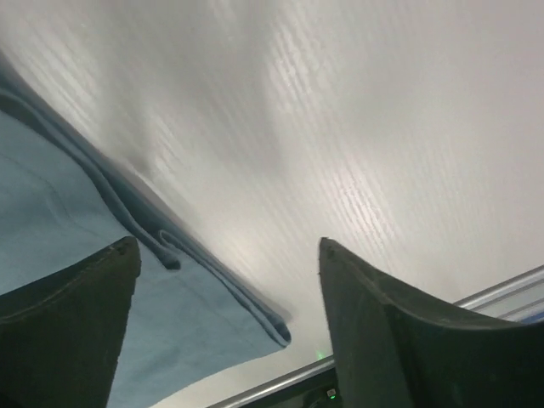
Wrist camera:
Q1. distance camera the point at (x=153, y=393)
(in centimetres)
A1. It's 28.2 centimetres away.

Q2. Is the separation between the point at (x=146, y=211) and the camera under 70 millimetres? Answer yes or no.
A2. No

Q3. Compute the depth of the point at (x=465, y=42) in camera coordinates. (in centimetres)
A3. Maybe 15.4 centimetres.

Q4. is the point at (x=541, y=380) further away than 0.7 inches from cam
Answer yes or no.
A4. Yes

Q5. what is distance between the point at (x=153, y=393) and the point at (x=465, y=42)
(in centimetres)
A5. About 30.5 centimetres, straight-line.

